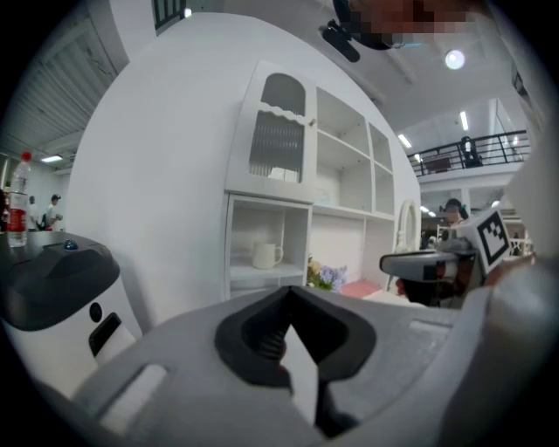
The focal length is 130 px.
Query: Report the depth value at the spot at [227, 251].
Result: about 14.6 inches
Query: Which is the more distant of the spot at [256, 214] and the spot at [392, 176]?
Result: the spot at [392, 176]
Query: Range to the spot at [236, 186]?
Result: about 14.3 inches
Query: Between the spot at [297, 267] and the spot at [402, 226], which is further from where the shot was taken?
Result: the spot at [402, 226]
Query: Where along the depth axis is the spot at [269, 274], counting from the camera?
Result: about 16.9 inches
Query: Measure the straight-line distance from the spot at [392, 176] to the spot at [256, 214].
Result: about 37.8 inches
Query: The spot at [297, 267] to the spot at [269, 274], how far?
Result: about 5.1 inches
